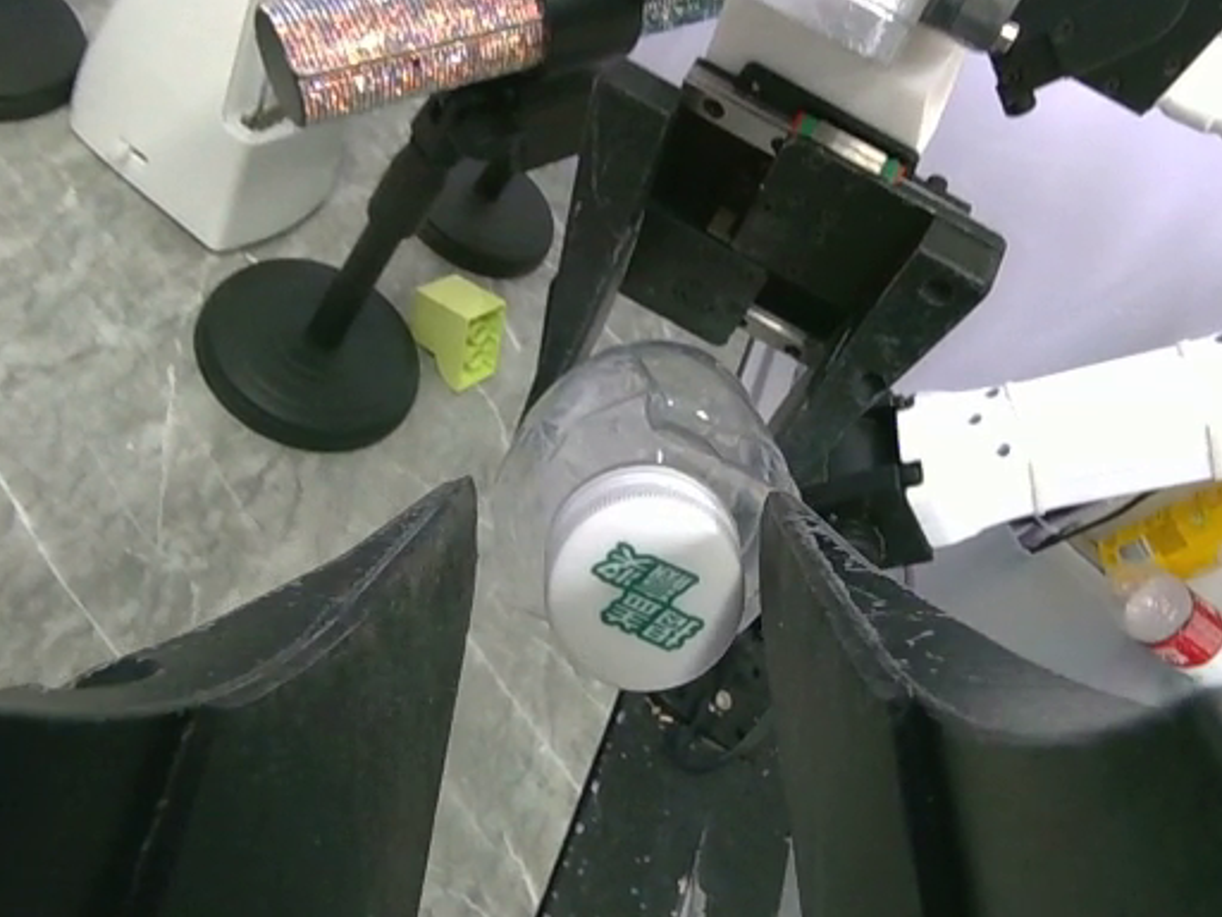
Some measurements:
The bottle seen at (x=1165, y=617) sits 776 mm from the camera.
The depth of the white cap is 130 mm.
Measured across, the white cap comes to 28 mm.
